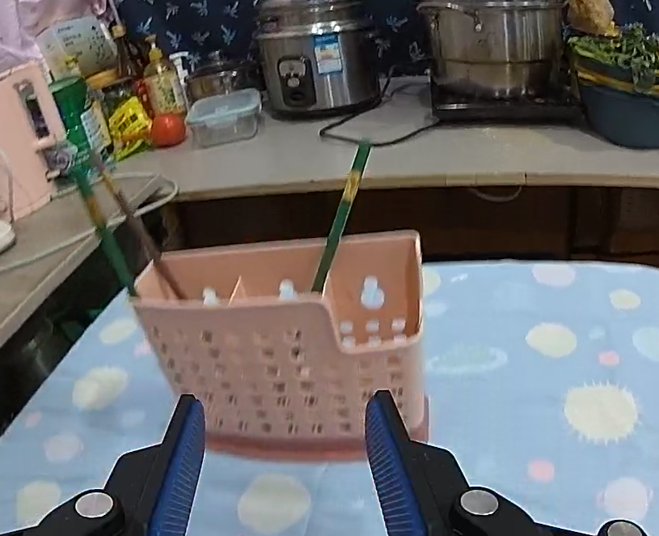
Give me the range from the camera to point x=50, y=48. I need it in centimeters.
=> Approx. 101.5 centimeters
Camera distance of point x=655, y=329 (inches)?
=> Approx. 15.9 inches
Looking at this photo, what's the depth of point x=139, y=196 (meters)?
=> Approx. 0.726 meters
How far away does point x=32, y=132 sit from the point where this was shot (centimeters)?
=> Approx. 72.8 centimeters
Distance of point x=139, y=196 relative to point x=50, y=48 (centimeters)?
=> Approx. 65.4 centimeters
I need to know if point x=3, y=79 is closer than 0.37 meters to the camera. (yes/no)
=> No
